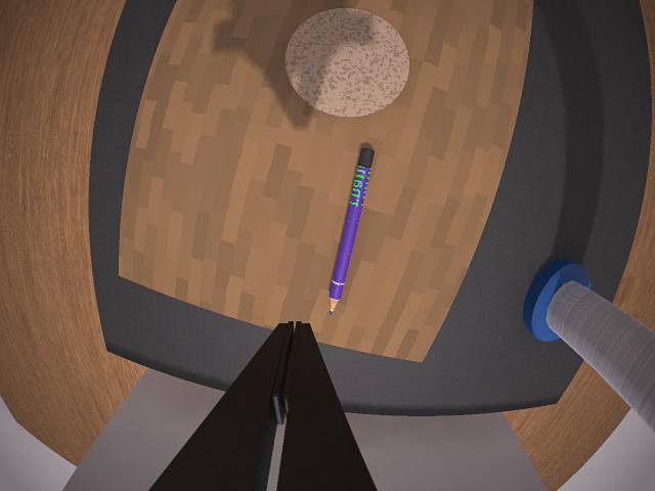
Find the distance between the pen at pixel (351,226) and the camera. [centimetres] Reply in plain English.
Close to 20.7 cm.

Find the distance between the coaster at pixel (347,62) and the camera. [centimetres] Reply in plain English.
Close to 17.9 cm.

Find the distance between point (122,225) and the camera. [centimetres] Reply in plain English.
Close to 21.7 cm.

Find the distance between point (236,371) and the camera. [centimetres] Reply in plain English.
Close to 25.9 cm.

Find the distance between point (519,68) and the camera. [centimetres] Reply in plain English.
Close to 17.7 cm.

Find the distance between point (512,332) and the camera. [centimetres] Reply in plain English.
Close to 24.8 cm.

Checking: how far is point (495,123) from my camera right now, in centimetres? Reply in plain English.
Point (495,123) sits about 19.3 cm away.

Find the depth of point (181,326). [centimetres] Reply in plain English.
Roughly 24.5 cm.

